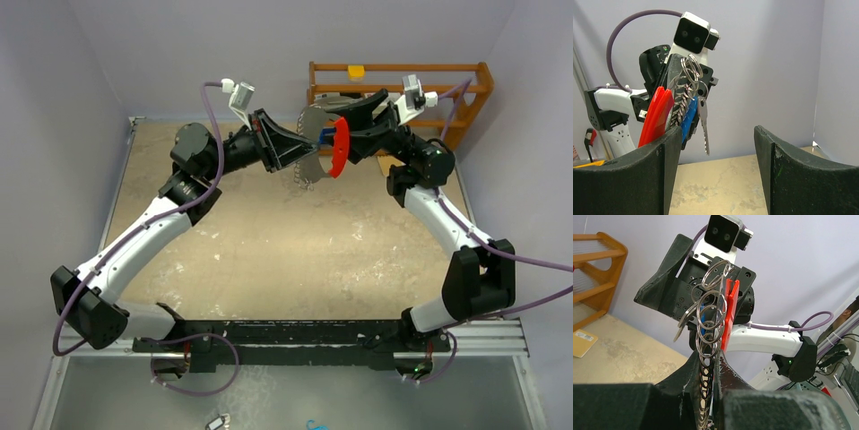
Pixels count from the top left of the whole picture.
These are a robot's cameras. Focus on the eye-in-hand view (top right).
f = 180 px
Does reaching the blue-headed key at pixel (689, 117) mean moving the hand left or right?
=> To line up with the blue-headed key at pixel (689, 117), the gripper must shift left.
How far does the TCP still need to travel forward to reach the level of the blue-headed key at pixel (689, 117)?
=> The along-axis distance from the fingertips to the blue-headed key at pixel (689, 117) works out to 3.0 cm.
